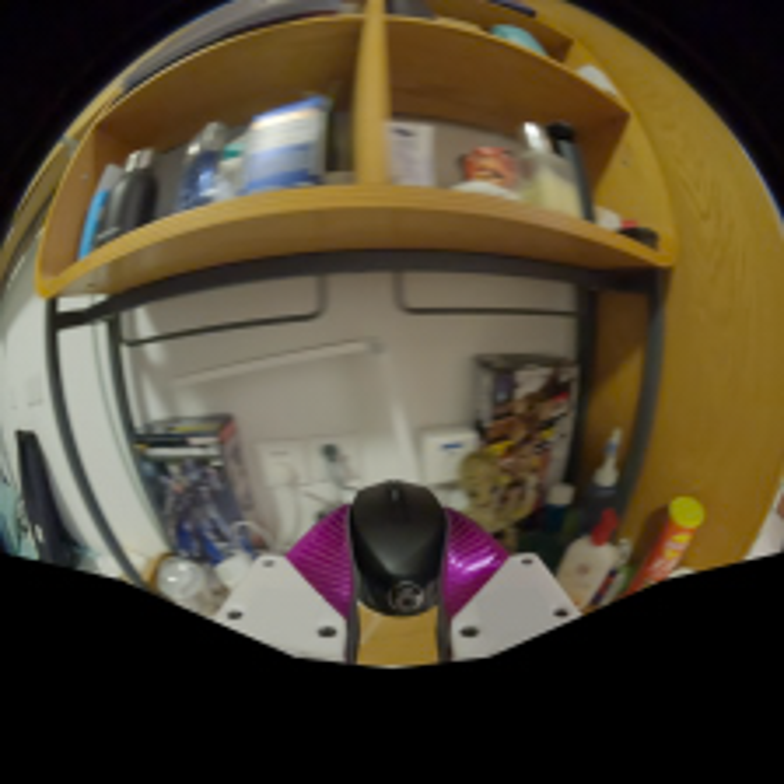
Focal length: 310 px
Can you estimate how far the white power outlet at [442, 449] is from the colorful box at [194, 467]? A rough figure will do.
about 16 in
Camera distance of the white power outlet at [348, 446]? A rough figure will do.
about 20 in
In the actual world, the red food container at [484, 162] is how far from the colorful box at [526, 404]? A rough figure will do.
about 15 in
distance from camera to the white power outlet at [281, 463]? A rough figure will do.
about 20 in
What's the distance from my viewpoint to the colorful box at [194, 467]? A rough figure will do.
about 16 in
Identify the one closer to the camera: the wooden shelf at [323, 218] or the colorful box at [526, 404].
the wooden shelf
